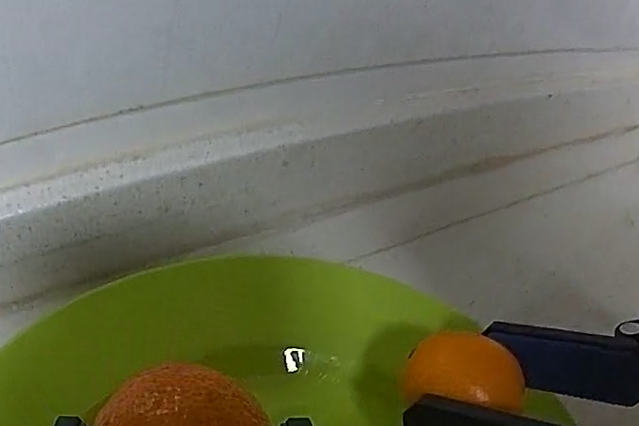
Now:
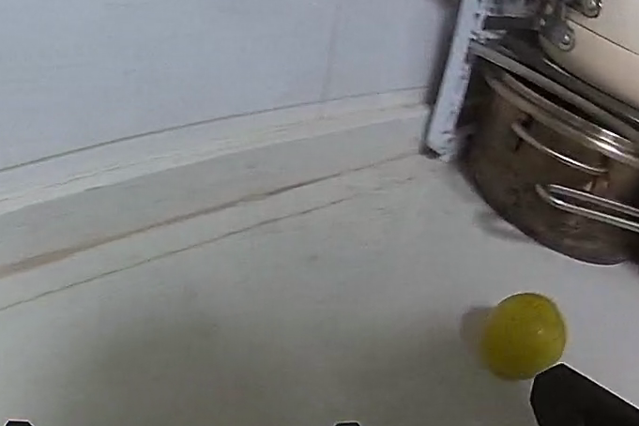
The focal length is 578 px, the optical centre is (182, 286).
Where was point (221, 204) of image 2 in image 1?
[602, 133]
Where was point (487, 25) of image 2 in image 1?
out of view
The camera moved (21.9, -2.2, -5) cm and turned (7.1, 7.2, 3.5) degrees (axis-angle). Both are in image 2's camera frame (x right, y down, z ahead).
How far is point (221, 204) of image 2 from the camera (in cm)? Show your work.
Match in image 1: (602, 133)
Lens distortion: too large to triangulate
Depth by eye ≈ 41.4 cm
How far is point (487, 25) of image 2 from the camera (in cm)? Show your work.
Match in image 1: out of view, so can't triangulate
Depth by eye ≈ 40.2 cm
